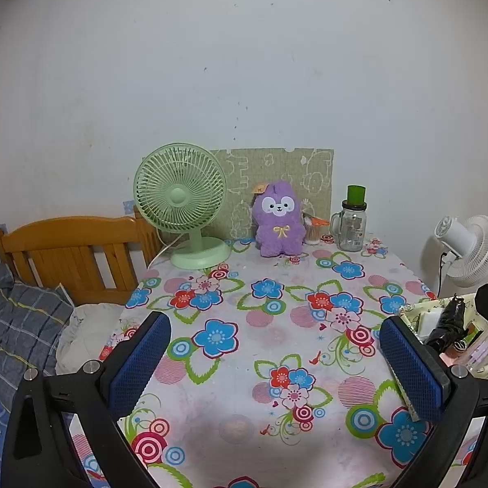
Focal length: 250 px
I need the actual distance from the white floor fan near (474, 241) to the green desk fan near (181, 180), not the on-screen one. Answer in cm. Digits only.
96.5
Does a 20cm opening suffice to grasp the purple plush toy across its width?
yes
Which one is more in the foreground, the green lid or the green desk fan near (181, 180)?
green desk fan
